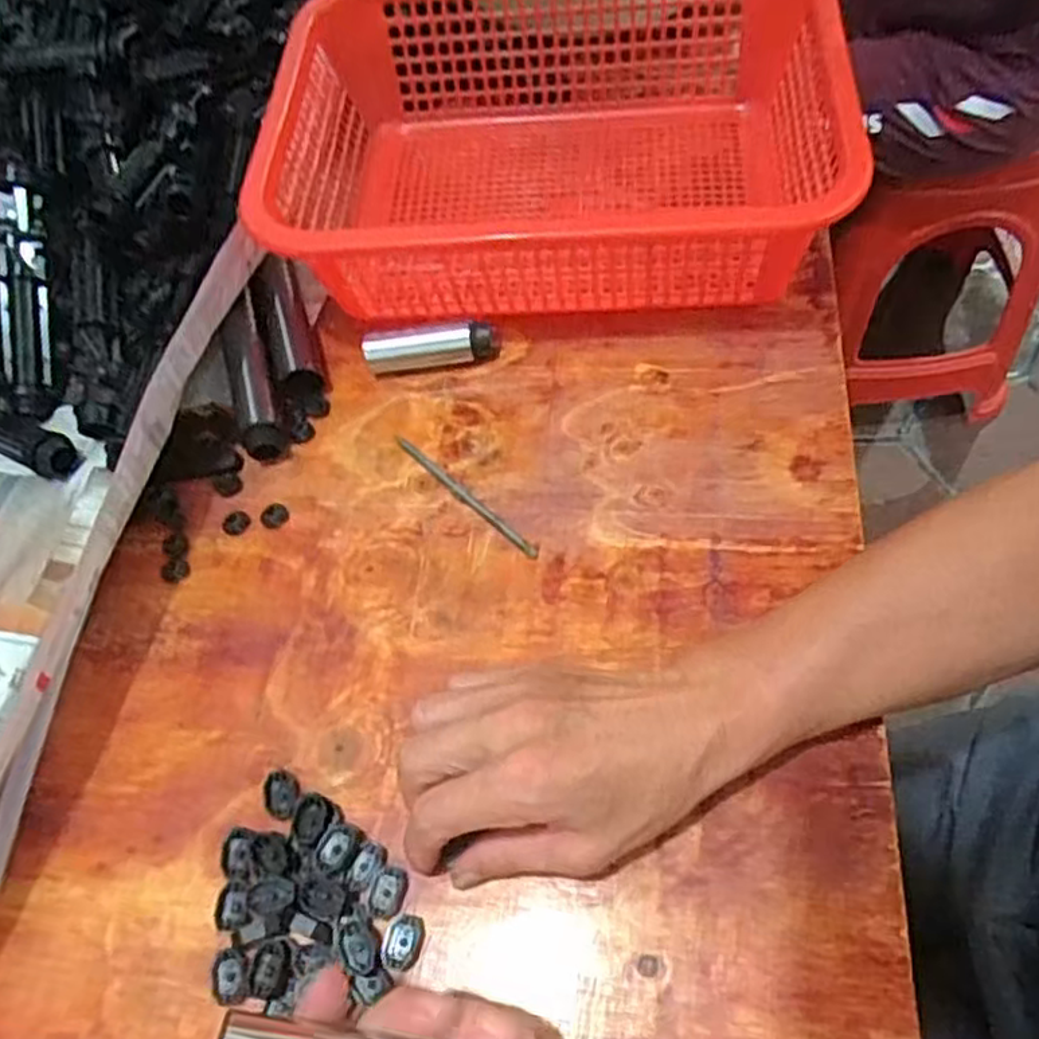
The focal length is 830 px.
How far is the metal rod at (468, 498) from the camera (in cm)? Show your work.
Edge pixels: (397, 440), (537, 557)
Actual size ~ 10.1 cm
Size in pixels = sqrt((537 - 397)**2 + (557 - 440)**2) = 182 px
Depth = focal length * actual size / size in pixels = 830 * 10.1 / 182 = 46.1 cm
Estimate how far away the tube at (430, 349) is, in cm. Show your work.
Edge pixels: (363, 356), (498, 340)
Actual size ~ 8.3 cm
Size in pixels = sqrt((498 - 363)**2 + (356 - 340)**2) = 136 px
Depth = focal length * actual size / size in pixels = 830 * 8.3 / 136 = 50.7 cm
